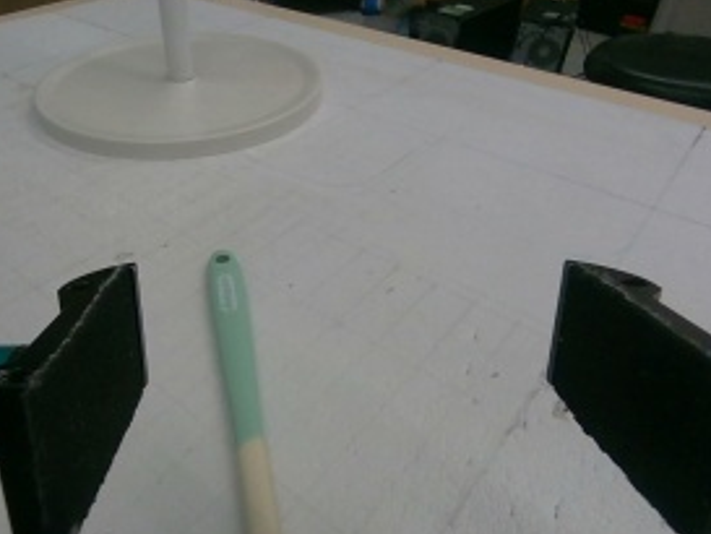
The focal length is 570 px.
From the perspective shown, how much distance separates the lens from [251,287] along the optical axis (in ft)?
0.828

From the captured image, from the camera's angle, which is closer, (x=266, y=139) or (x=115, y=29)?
(x=266, y=139)

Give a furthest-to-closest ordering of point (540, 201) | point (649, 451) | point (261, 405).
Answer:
point (540, 201)
point (261, 405)
point (649, 451)

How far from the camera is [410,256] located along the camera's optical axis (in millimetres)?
278

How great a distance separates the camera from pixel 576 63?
2426mm

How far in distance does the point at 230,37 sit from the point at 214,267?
30.2cm

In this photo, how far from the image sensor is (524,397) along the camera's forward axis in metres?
0.216

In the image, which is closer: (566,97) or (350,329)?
(350,329)

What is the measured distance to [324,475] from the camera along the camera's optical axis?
18.4 cm

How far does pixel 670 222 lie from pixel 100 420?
0.314 meters

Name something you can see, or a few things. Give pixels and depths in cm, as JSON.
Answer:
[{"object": "white stand", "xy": [175, 97], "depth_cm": 38.1}, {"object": "spoon", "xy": [243, 420], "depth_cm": 19.6}]

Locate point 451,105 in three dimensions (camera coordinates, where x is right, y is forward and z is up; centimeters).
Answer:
(6.8, 41.9, 11.6)

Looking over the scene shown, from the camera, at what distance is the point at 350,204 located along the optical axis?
0.310m

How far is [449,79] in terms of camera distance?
0.461 m

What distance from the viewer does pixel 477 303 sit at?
0.256 meters

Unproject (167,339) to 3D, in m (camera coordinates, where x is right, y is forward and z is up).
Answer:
(-0.077, 0.223, -0.030)

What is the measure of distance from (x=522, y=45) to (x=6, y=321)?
1761mm

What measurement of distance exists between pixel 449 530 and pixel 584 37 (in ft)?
9.803
